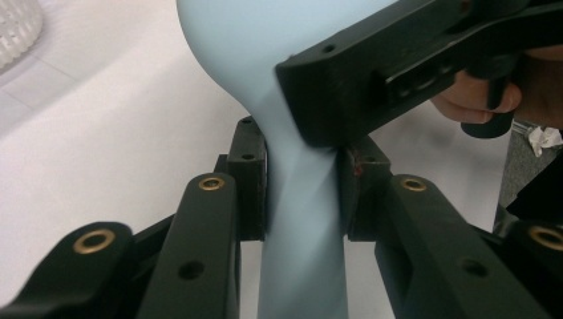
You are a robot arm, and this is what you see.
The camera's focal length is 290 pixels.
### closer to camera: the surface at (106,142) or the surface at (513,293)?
the surface at (513,293)

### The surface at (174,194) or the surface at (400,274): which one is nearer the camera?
the surface at (400,274)

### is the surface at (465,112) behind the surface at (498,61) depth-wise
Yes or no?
yes

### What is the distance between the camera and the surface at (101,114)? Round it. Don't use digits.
eighteen centimetres

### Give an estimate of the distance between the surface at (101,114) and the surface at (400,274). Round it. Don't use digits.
nineteen centimetres

